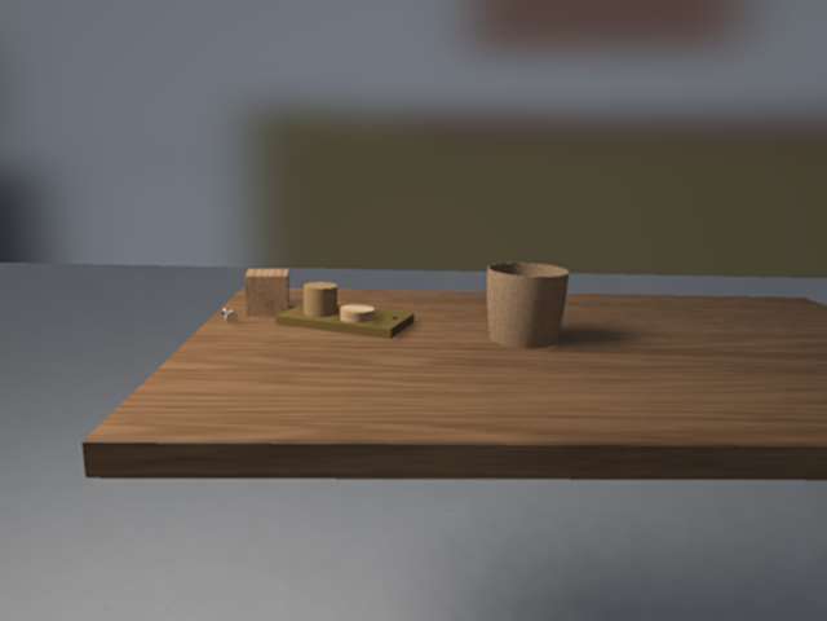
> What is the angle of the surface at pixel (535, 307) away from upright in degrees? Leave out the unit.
4
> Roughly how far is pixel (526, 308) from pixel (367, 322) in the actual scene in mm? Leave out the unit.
177
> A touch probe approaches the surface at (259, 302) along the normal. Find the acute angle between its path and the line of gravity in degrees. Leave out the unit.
90
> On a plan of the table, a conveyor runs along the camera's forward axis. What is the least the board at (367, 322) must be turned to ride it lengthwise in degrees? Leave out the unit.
71
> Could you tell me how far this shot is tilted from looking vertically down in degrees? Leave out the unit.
76
